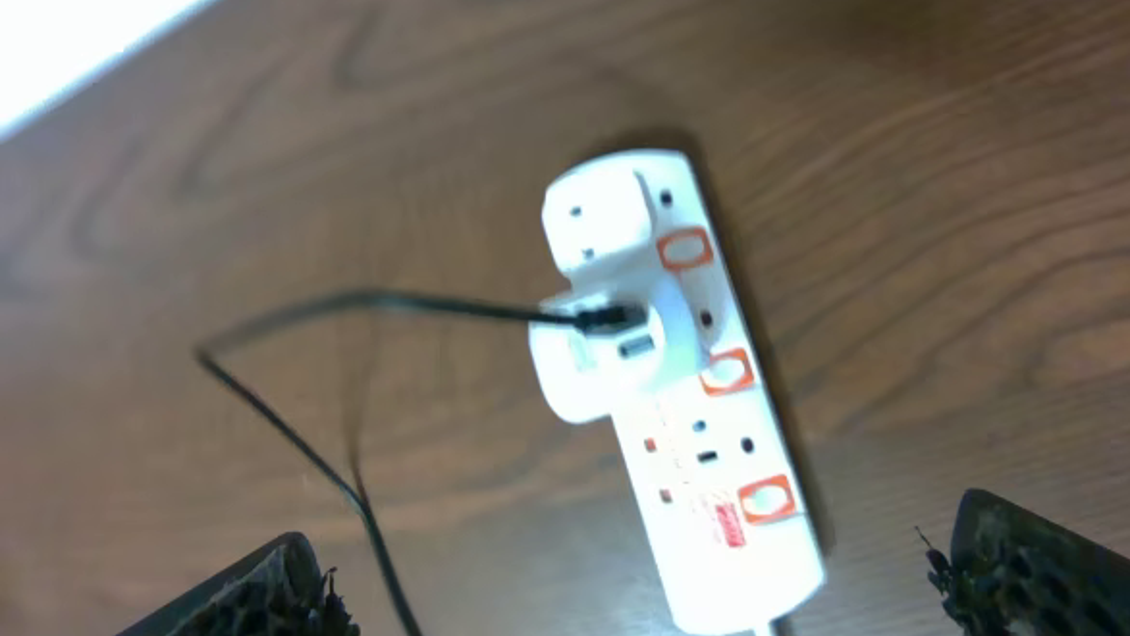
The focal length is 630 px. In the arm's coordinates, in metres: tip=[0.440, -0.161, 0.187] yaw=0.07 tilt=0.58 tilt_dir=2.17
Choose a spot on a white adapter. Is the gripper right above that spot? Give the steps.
White adapter: at (666, 374)
Where the gripper would land: (742, 445)
Offset right in the image: about -0.025 m
Offset up in the image: about 0.029 m
Image right, in the arm's axes = (cos(yaw), sin(yaw)) = (cos(0.07), sin(0.07)) = (0.998, 0.070)
Image up, in the arm's axes = (-sin(yaw), cos(yaw)) = (-0.070, 0.998)
Move = offset right * image right + offset up * image up = -0.025 * (0.998, 0.070) + 0.029 * (-0.070, 0.998) = (-0.027, 0.027) m
Goal = tip + move = (0.440, -0.161) + (-0.027, 0.027) = (0.413, -0.134) m
Distance to move = sqrt((-0.027)^2 + 0.027^2) = 0.038 m
Lined up (within 0.02 m)? 0.038 >= 0.02, so no
